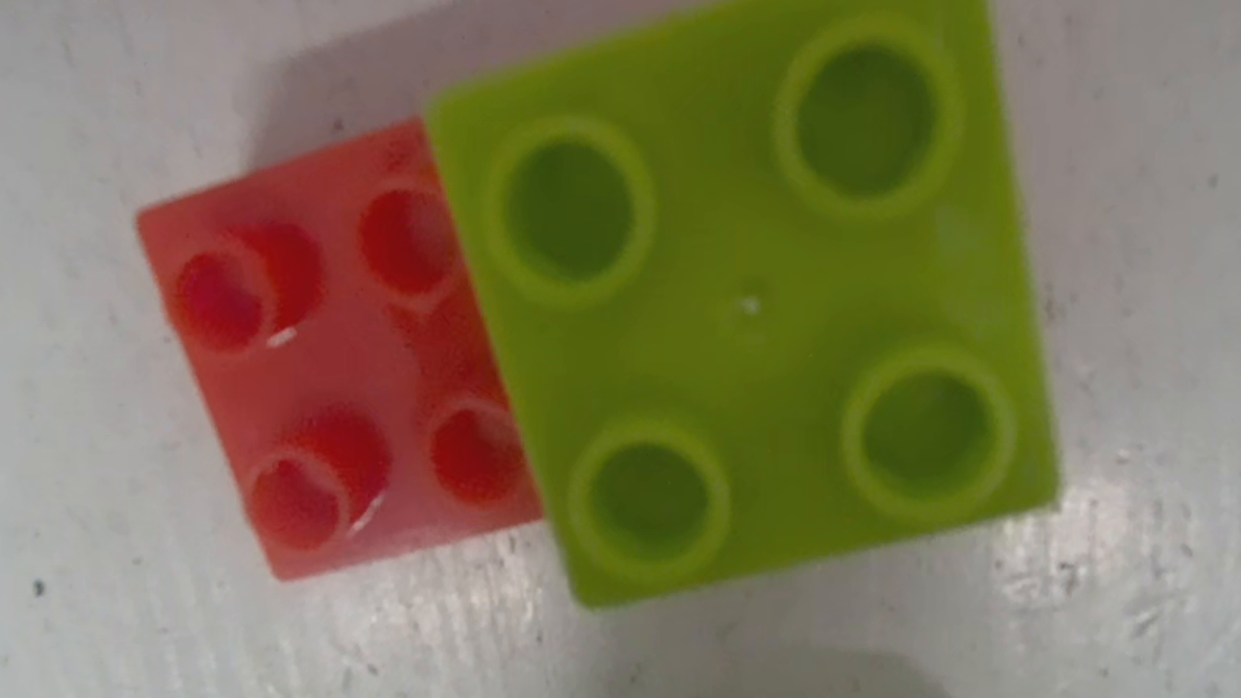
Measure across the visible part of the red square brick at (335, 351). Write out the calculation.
Physical span ≈ 3.1 cm
Opposite edges: (276, 165), (401, 554)
Span in pixels = sqrt((401 - 276)^2 + (554 - 165)^2) = 409 px
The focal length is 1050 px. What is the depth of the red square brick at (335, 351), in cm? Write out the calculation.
Distance = focal length * physical span / span in pixels = 1050 * 3.1 / 409 = 8.0 cm
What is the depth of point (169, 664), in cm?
11.7
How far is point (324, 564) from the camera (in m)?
0.093
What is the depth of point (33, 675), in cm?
12.0
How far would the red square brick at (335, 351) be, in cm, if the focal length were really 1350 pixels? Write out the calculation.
Distance = focal length * physical span / span in pixels = 1350 * 3.1 / 409 = 10.2 cm
